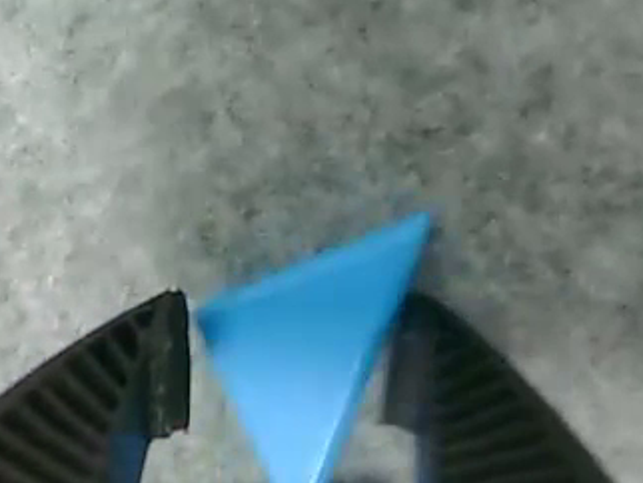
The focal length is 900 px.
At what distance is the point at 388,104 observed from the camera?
11.7cm

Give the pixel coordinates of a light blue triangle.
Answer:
[302, 370]

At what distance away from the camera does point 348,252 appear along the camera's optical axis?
0.377 feet

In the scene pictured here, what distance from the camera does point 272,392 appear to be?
117 millimetres

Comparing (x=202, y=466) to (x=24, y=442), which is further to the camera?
(x=202, y=466)

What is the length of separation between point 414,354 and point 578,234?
0.026m

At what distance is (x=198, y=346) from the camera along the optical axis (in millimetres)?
131

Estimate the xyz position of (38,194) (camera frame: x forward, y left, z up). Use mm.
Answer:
(130, 42, 7)

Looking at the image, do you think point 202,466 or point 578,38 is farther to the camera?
point 202,466

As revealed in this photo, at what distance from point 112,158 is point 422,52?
46 mm

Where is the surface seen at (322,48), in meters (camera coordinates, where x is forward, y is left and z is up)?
(0.117, 0.000, 0.025)

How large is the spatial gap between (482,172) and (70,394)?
0.190ft

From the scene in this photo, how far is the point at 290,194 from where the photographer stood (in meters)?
0.123

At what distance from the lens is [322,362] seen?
11.5cm

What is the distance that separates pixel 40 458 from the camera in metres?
0.094

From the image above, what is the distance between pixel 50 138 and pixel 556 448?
79 millimetres

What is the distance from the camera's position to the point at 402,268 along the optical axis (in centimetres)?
11.4
